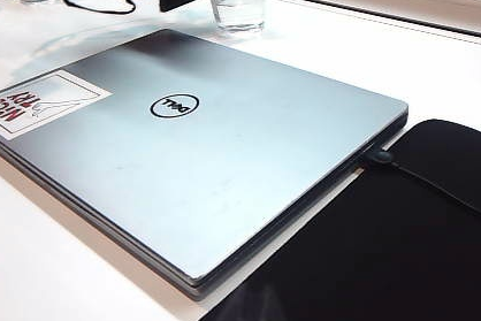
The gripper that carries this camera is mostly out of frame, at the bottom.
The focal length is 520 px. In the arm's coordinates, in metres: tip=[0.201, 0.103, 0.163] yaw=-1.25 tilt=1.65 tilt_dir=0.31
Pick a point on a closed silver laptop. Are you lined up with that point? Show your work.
Closed silver laptop: at (185, 140)
Spot straight below the gripper: below the picture
Gap right in the picture ~ -0.088 m
Gap up in the picture ~ 0.266 m
Picture right, in the arm's axes = (cos(yaw), sin(yaw)) = (cos(-1.25), sin(-1.25)) = (0.315, -0.949)
Picture up, in the arm's axes = (-sin(yaw), cos(yaw)) = (0.949, 0.315)
Move = gap right * picture right + gap up * picture up = -0.088 * (0.315, -0.949) + 0.266 * (0.949, 0.315) = (0.225, 0.167) m
Goal = tip + move = (0.201, 0.103) + (0.225, 0.167) = (0.426, 0.270) m
Length of the move = sqrt(0.225**2 + 0.167**2) = 0.280 m
Lined up (within 0.02 m)? 0.280 >= 0.02, so no
